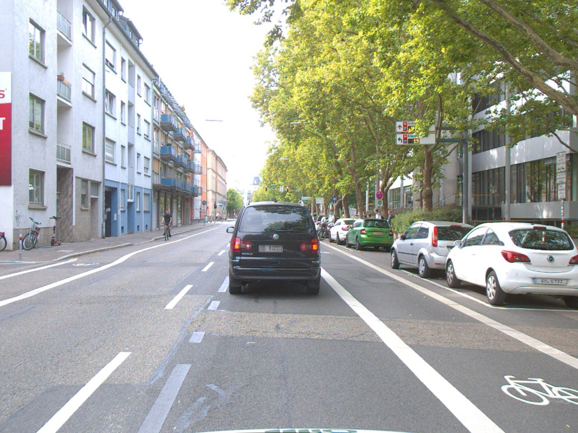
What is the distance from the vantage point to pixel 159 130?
173ft

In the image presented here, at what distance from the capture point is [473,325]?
839cm

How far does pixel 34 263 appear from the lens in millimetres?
18149

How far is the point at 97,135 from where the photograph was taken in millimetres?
32325

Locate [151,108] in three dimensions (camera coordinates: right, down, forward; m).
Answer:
(-11.41, -8.56, 48.23)

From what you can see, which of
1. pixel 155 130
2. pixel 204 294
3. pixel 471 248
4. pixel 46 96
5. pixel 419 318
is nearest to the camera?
pixel 419 318

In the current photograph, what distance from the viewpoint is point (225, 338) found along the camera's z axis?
23.6ft

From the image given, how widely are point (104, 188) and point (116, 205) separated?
3803 millimetres

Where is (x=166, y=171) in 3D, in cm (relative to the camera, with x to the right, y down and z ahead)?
(-1200, -415, 5690)

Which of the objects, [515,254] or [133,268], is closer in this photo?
[515,254]

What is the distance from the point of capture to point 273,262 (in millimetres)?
10098

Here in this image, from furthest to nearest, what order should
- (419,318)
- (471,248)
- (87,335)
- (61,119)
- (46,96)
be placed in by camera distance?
(61,119) > (46,96) > (471,248) > (419,318) > (87,335)

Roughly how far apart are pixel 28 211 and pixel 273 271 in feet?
53.0

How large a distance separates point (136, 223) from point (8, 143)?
839 inches

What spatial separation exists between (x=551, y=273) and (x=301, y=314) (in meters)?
4.67

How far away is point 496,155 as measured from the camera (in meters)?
52.8

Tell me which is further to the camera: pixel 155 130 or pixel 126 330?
pixel 155 130

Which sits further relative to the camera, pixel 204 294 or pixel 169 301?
pixel 204 294

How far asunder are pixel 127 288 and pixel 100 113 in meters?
23.7

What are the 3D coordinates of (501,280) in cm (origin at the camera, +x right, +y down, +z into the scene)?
(381, 110, 1055)

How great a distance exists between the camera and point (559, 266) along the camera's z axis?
10425 millimetres

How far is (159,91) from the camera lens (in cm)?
5209

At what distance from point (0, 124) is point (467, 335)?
19.5 m
